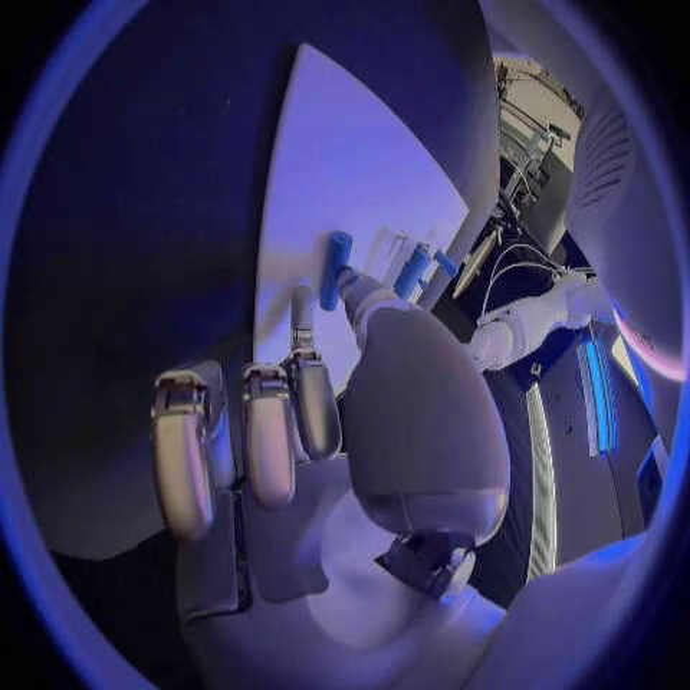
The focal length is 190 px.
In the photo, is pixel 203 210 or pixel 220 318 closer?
pixel 203 210

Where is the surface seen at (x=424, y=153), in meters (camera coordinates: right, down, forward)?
(0.071, -0.130, 0.123)

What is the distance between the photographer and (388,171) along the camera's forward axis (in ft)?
0.38

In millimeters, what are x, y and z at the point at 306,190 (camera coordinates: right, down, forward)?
(-18, -65, 88)

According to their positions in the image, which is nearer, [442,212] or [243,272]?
[243,272]

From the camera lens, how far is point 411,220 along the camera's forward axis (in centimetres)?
17.7

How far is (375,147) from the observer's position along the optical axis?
9.5 cm

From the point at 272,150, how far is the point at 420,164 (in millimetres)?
131

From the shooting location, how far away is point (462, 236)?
14.96 inches

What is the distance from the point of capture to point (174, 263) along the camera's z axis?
6.3 centimetres

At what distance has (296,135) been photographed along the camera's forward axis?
6.6cm

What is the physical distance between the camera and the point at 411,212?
167mm

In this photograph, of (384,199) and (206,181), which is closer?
(206,181)

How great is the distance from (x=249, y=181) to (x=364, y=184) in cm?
7.5

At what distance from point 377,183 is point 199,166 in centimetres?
11.0

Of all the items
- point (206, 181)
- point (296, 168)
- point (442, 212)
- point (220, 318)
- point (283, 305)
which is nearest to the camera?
point (206, 181)

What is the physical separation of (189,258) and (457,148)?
0.839ft

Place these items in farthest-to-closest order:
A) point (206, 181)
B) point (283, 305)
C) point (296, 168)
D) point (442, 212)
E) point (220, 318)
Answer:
point (442, 212), point (283, 305), point (220, 318), point (296, 168), point (206, 181)

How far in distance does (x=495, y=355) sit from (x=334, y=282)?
41.8 cm

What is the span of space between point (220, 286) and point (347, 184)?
8.7 cm

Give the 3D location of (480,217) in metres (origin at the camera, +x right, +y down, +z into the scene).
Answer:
(0.403, -0.292, 0.421)

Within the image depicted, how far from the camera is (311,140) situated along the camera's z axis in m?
0.07

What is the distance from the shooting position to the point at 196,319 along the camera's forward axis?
3.43 inches
